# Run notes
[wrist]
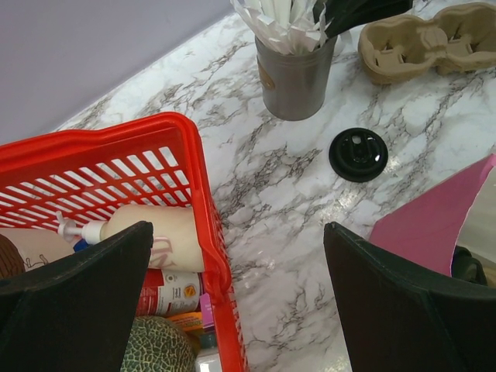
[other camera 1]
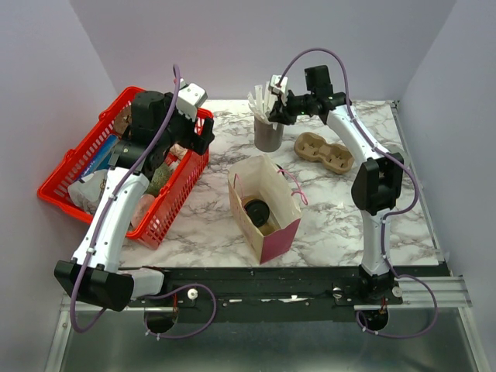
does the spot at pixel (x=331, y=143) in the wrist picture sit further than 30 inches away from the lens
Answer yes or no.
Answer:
no
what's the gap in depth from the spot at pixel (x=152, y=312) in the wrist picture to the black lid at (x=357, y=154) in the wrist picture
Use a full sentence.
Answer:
Relative to the camera, the black lid at (x=357, y=154) in the wrist picture is deeper than the spot at pixel (x=152, y=312) in the wrist picture by 4.1 inches.
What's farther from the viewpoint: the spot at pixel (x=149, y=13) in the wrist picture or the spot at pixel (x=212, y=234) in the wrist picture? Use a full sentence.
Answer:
Between the spot at pixel (x=149, y=13) in the wrist picture and the spot at pixel (x=212, y=234) in the wrist picture, the object deeper in the scene is the spot at pixel (x=149, y=13) in the wrist picture.
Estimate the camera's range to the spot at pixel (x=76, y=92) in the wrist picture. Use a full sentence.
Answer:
The z-distance from the camera to the spot at pixel (x=76, y=92) in the wrist picture is 21.2 inches.
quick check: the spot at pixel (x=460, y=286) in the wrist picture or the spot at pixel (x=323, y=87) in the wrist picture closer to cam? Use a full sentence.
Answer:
Of the spot at pixel (x=323, y=87) in the wrist picture and the spot at pixel (x=460, y=286) in the wrist picture, the one nearer the lens is the spot at pixel (x=460, y=286) in the wrist picture.
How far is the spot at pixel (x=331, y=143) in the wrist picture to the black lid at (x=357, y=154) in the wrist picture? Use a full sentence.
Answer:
The segment joining the spot at pixel (x=331, y=143) in the wrist picture and the black lid at (x=357, y=154) in the wrist picture has a length of 1.7 inches.
